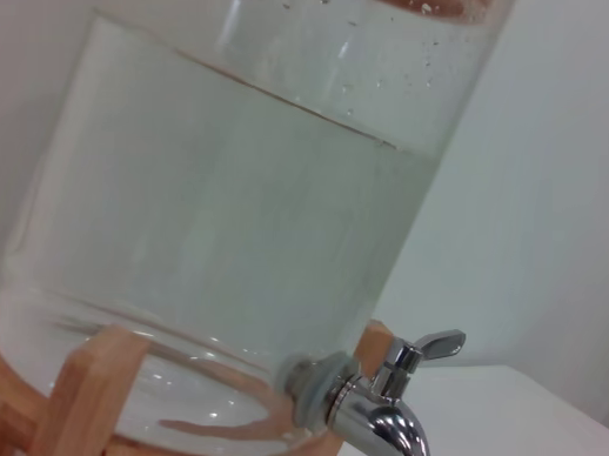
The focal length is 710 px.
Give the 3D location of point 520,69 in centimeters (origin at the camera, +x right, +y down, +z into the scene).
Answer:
(19.6, -14.4, 64.7)

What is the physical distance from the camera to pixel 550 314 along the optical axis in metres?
0.92

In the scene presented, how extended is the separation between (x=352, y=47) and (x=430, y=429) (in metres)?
0.47

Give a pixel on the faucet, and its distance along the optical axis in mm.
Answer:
[381,424], 254 mm

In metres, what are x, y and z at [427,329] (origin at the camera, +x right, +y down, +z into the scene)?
(0.127, 0.105, 0.741)

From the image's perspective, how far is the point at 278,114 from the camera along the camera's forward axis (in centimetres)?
22.9

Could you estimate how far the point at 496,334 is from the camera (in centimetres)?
84.5

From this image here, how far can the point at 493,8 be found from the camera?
0.26 metres

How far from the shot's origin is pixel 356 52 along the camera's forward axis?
22.6cm

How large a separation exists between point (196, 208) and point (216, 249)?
0.65 inches

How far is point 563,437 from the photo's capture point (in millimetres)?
746

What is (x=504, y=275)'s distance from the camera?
79.5 centimetres

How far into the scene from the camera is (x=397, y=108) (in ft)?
0.78

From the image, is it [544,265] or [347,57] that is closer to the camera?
[347,57]

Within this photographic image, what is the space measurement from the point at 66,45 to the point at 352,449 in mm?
335

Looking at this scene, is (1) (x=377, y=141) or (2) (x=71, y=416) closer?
(2) (x=71, y=416)

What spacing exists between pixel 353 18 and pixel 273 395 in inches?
5.69

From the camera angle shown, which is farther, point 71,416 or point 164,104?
point 164,104
